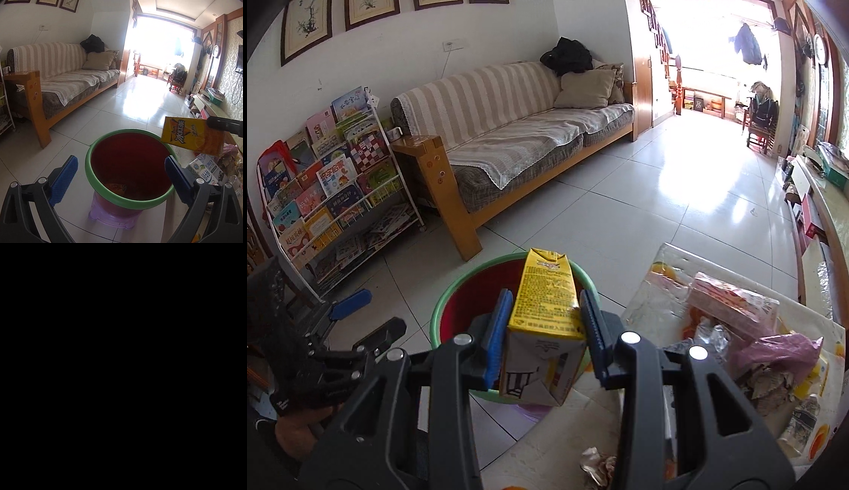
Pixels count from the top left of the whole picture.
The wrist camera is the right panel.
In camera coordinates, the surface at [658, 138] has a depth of 203.5 centimeters.
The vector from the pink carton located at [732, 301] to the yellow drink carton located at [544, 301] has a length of 28.9 centimeters.
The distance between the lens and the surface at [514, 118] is 154.4 centimeters.
